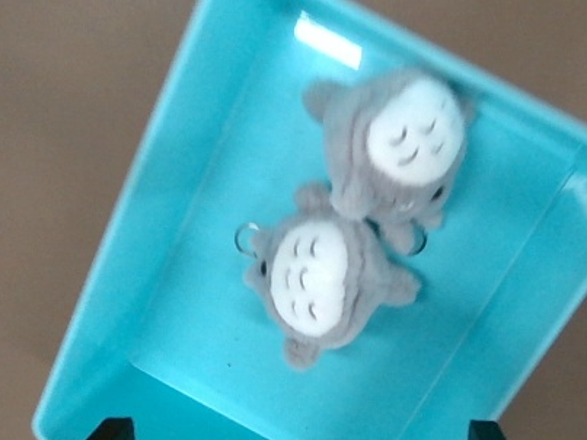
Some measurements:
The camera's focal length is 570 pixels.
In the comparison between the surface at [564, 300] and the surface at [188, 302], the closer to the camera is the surface at [564, 300].
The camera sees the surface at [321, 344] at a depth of 0.35 m.
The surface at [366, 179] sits 0.31 m from the camera.
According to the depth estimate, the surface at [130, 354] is 0.45 m from the camera.
